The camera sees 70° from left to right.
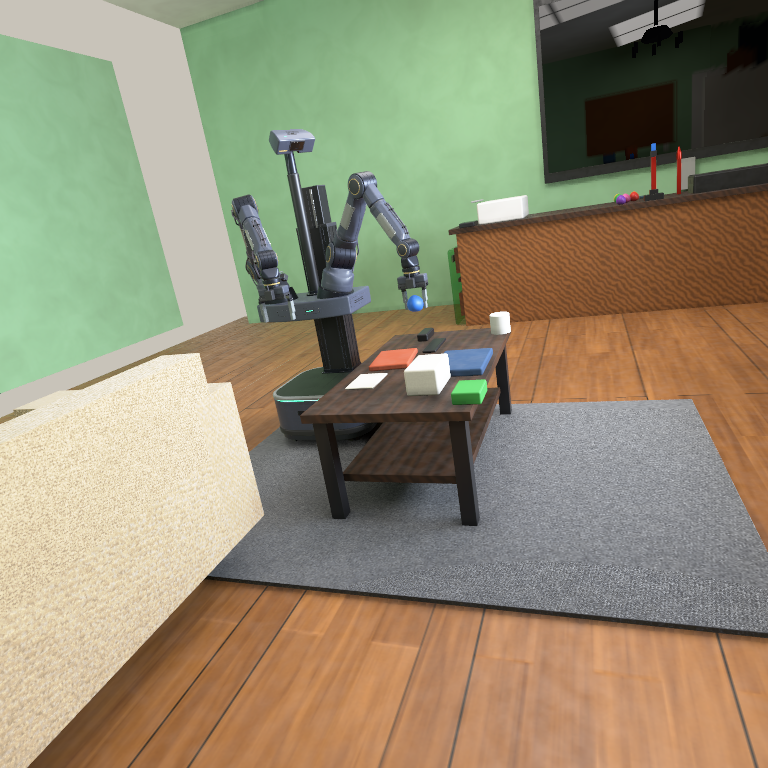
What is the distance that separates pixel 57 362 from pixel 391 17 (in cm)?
448.5

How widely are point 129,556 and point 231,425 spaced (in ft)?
1.550

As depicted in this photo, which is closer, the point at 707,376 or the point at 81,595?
the point at 81,595

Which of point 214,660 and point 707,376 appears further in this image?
point 707,376

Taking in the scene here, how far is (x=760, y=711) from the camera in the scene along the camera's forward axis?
3.404ft

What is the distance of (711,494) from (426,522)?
890 millimetres

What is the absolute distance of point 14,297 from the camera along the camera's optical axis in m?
4.992

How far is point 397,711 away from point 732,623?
30.25 inches

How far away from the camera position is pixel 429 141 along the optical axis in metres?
5.051

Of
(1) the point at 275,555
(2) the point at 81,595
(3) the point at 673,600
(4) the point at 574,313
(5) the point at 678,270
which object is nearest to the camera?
(2) the point at 81,595

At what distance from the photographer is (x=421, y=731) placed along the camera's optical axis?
1.108 m

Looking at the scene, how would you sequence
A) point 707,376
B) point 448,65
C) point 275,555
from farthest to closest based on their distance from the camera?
1. point 448,65
2. point 707,376
3. point 275,555

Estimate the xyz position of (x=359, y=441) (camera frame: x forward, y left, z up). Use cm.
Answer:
(252.1, 11.3, -26.5)

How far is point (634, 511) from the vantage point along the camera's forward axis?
5.493ft

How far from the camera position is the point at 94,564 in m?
1.147

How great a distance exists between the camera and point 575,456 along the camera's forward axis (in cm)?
206.3

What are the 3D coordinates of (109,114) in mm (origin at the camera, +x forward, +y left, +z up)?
(6086, 3058, 3003)

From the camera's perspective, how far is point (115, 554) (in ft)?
3.930

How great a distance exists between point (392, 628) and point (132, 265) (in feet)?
19.869

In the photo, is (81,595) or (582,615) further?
(582,615)

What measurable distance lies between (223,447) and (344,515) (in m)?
0.534

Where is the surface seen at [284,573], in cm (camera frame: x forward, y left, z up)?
(165.3, 30.1, -57.3)

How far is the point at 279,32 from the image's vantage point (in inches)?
202.88
